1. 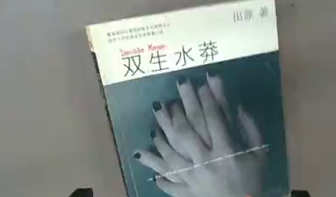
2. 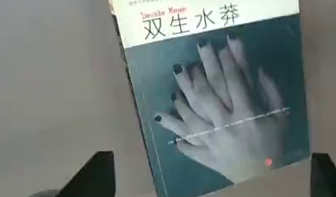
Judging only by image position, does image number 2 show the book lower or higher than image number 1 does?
higher
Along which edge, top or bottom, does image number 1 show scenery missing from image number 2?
top
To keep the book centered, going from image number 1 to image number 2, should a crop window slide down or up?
up
